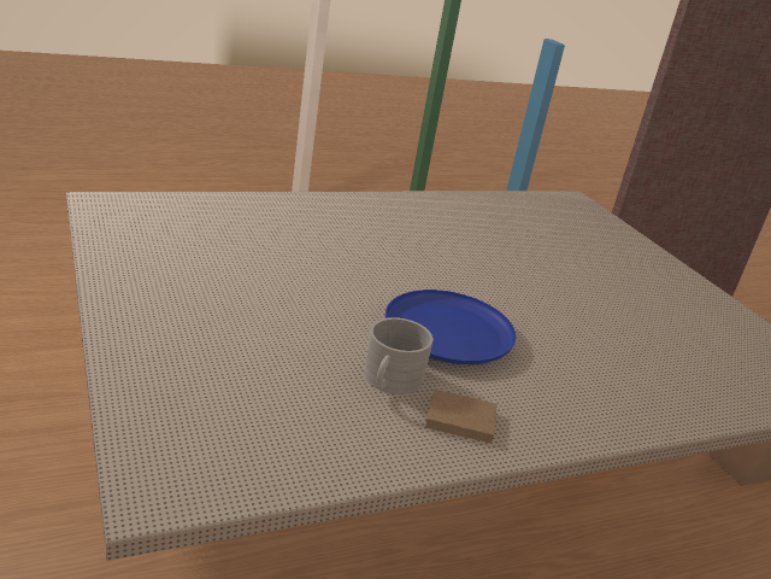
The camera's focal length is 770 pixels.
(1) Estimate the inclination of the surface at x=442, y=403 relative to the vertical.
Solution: 90°
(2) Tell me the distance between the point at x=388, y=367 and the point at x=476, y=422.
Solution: 15 centimeters
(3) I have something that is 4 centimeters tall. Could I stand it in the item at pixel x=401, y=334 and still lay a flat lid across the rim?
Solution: Yes
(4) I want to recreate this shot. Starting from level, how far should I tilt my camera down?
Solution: 28°
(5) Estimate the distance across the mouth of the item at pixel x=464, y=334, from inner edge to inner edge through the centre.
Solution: 22 centimeters
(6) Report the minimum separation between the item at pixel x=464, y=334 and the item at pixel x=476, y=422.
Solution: 8 centimeters
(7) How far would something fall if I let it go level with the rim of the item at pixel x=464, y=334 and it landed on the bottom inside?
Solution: 2 centimeters
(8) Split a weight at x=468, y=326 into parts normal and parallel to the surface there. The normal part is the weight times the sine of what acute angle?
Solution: 90°
